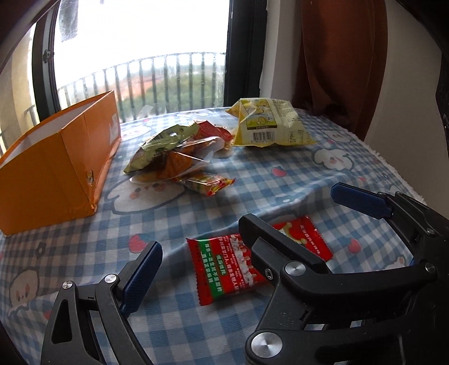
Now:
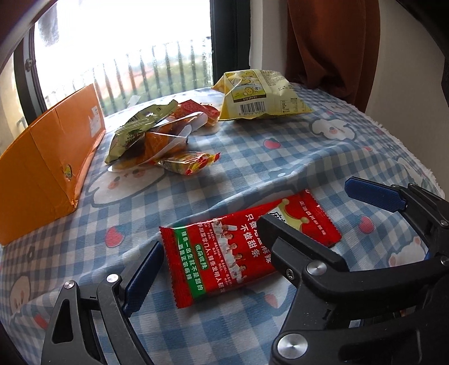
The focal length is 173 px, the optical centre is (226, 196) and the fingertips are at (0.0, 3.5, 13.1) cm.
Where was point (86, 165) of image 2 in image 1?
[104, 171]
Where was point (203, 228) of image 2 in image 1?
[223, 242]
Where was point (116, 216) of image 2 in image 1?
[139, 224]
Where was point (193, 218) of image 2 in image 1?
[214, 233]
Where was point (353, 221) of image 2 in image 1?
[343, 242]
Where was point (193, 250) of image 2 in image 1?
[214, 259]
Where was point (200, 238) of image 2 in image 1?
[220, 250]
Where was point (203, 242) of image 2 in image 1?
[222, 253]
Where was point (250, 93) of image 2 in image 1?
[262, 123]
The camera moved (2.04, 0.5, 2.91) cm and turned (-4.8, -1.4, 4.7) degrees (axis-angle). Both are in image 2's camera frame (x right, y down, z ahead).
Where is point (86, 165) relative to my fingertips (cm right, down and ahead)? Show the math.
Same point in image 1: (104, 171)
Lens distortion: too large to triangulate
Depth ~ 19.1 cm
Right of the camera ~ -20.9 cm
Down from the camera ~ -4.6 cm
Offset = (right, down, depth) - fingertips = (-20.9, -4.6, 19.1) - (0.0, 3.5, 13.1) = (-20.9, -8.1, 6.0) cm
Between the fingers? no
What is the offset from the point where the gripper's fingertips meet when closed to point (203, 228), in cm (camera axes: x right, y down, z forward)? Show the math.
Same point in image 1: (223, 242)
Lens distortion: small
With the camera's turn undone = (223, 242) rotated by (4.8, 1.4, -4.7) degrees = (230, 227)
Parallax in x = 230 - 203 = 27 px
Pixels from centre = 230 - 226 = 4 px
Depth = (focal length * move right - pixels from centre * move ahead) / parallax = (173 * 2.04 - 4 * 2.91) / 27 = (352.92 - 11.64) / 27 = 341.28 / 27 = 12.6 cm
Right of the camera = (x - centre x) * depth / focal length = (203 - 226) * 12.6 / 173 = -1.7 cm
Down from the camera = (y - centre y) * depth / focal length = (228 - 196) * 12.6 / 173 = 2.3 cm
Offset = (right, down, depth) - fingertips = (-1.7, 2.3, 12.6) - (0.0, 3.5, 13.1) = (-1.7, -1.2, -0.5) cm
Between the fingers? maybe
